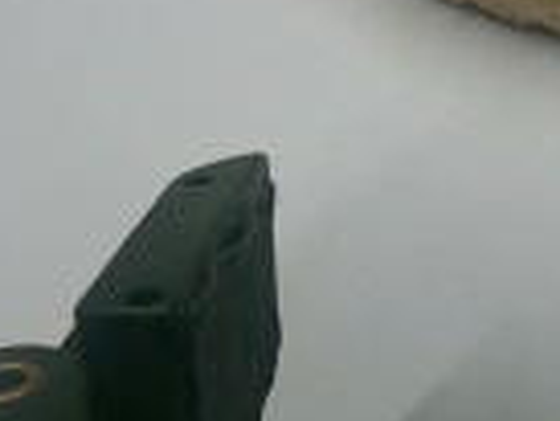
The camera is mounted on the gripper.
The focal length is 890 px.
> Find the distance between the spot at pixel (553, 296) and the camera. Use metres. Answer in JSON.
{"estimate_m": 0.134}
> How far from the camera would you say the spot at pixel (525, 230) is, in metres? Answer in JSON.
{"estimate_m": 0.142}
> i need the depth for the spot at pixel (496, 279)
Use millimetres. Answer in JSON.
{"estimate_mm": 137}
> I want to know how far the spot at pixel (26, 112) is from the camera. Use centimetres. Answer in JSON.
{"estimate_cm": 17.5}
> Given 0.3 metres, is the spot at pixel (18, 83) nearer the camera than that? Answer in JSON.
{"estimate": true}
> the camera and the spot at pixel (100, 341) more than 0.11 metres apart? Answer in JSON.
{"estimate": false}
